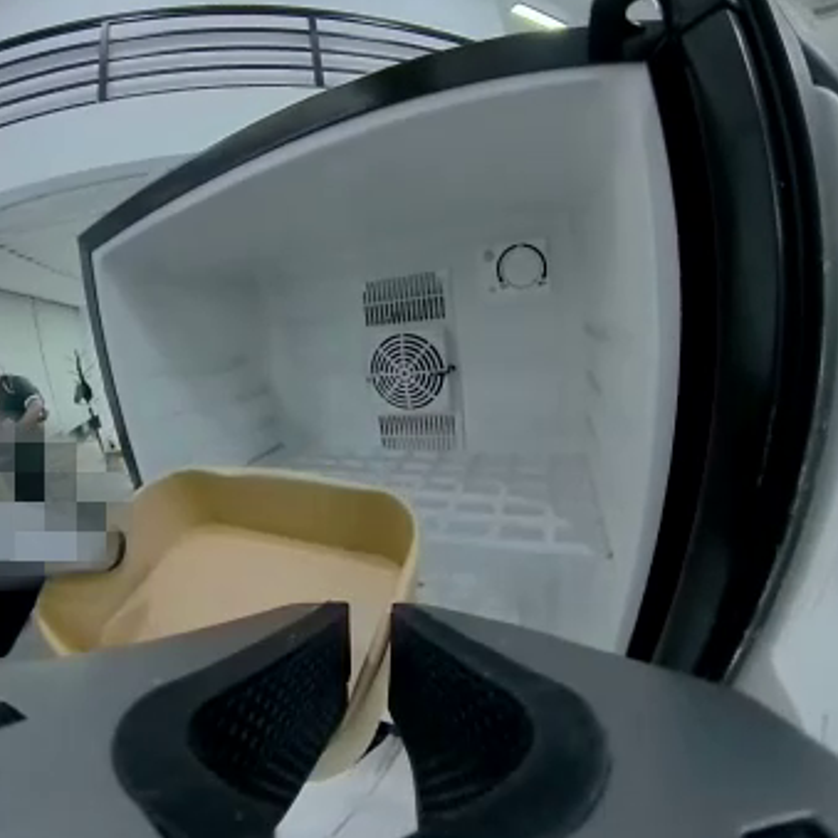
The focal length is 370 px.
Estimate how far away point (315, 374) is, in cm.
44.1
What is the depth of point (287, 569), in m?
0.17
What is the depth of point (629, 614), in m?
0.16
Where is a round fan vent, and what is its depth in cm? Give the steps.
Position in the image: (406, 367)
Edge pixels: (380, 343), (434, 397)
Apparent size = sqrt((434 - 380)**2 + (397 - 343)**2) = 76 px
True size ~ 7.9 cm
Distance from the camera = focal length * true size / apparent size = 370 * 7.9 / 76 = 38.5 cm
